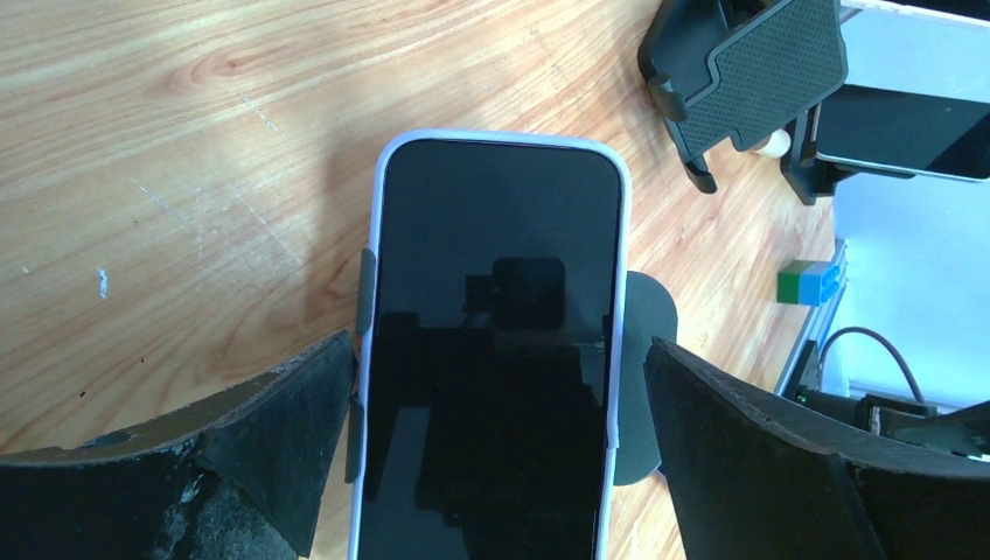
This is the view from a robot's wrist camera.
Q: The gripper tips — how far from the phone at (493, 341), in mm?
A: roughly 10 millimetres
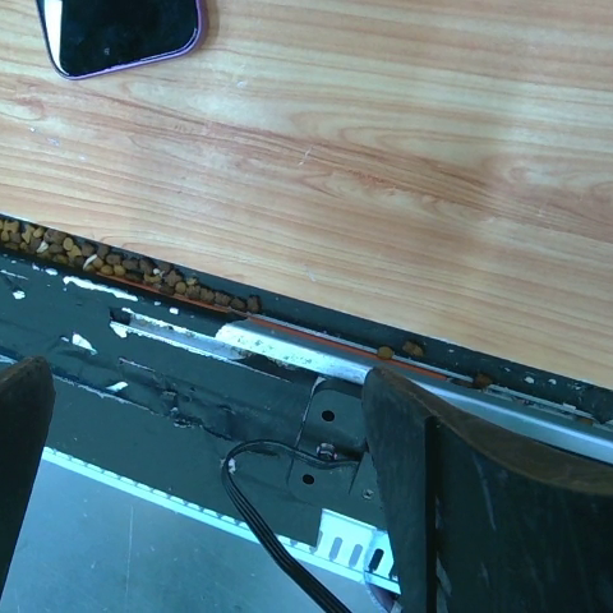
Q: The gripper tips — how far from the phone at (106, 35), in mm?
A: roughly 152 millimetres
